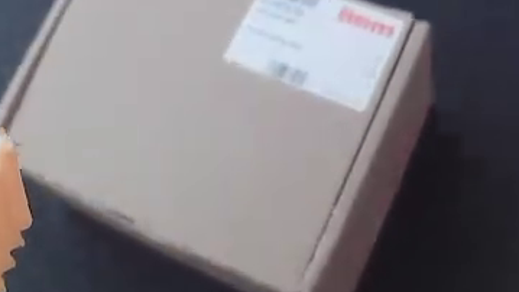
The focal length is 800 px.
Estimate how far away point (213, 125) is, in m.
0.332
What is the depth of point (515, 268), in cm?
36.8
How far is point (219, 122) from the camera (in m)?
0.332
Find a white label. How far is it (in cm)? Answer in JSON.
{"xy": [315, 39], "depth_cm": 34.2}
